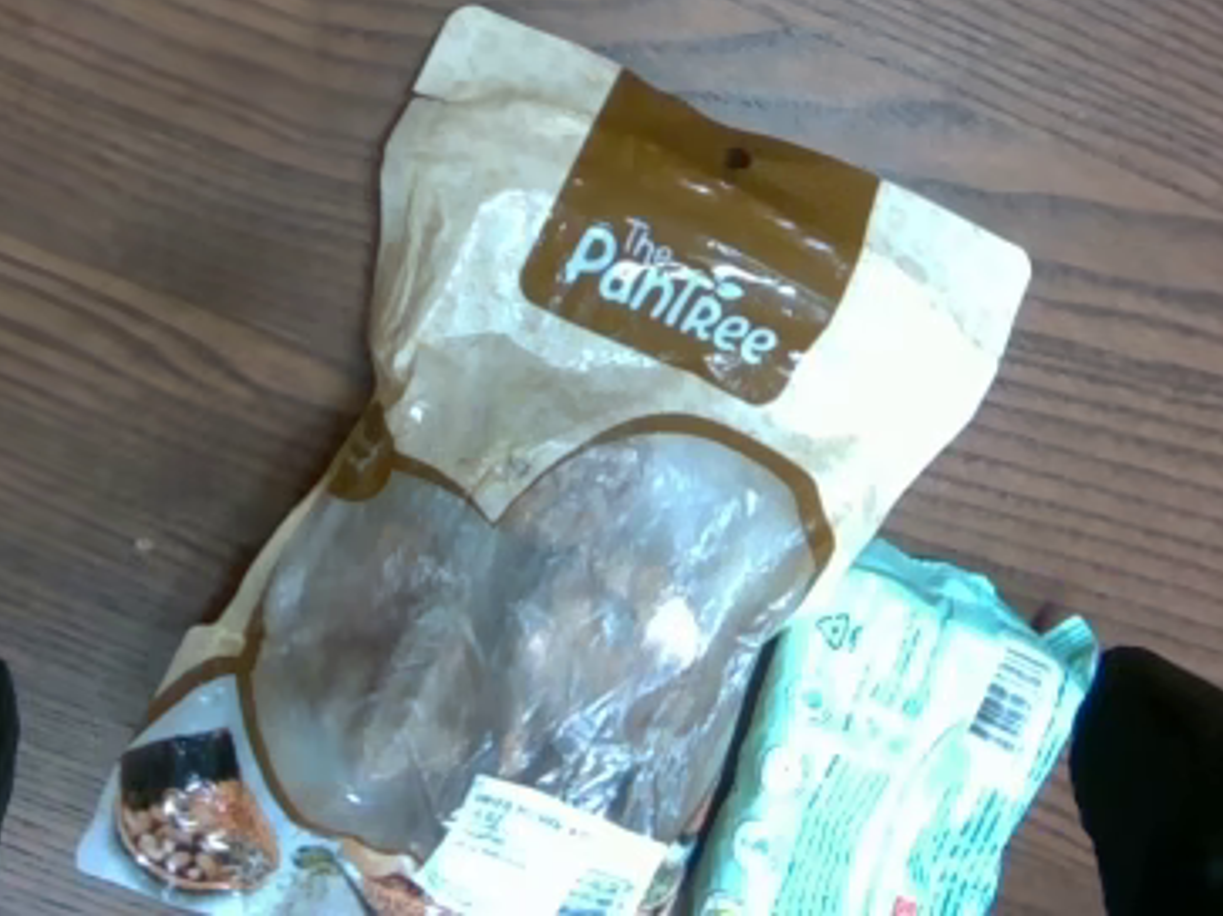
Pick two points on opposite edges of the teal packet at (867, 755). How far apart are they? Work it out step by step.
True size ≈ 7.2 cm
Opposite edges: (755, 714), (1023, 814)
Apparent size = √((1023 − 755)² + (814 − 714)²) = 286 px
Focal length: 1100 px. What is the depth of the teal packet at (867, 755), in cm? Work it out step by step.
Distance from the camera = focal length × true size ÷ apparent size = 1100 × 7.2 ÷ 286 = 27.7 cm
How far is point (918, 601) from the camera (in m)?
0.27
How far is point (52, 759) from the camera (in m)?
0.28
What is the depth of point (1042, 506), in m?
0.29
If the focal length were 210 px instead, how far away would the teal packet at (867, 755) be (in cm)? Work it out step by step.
Distance from the camera = focal length × true size ÷ apparent size = 210 × 7.2 ÷ 286 = 5.3 cm
